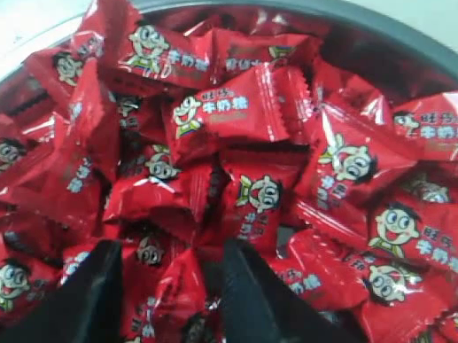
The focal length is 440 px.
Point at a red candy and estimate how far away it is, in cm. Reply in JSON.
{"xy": [240, 111], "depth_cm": 14.0}
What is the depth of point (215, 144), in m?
0.143
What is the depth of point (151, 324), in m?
0.139
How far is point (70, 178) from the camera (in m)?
0.146
